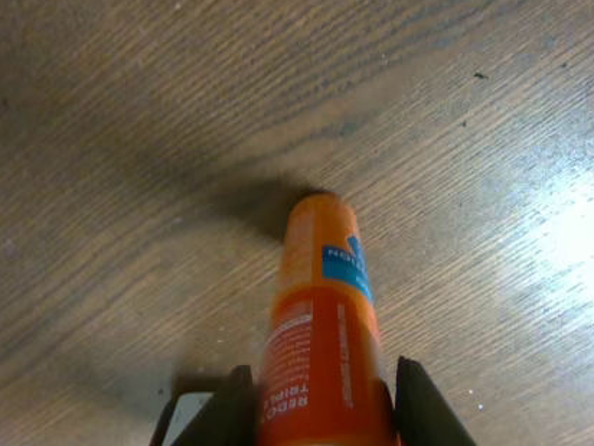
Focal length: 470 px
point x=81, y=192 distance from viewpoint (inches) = 7.3
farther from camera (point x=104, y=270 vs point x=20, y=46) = point x=104, y=270
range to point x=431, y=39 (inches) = 6.6
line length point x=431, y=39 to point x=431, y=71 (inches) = 0.4
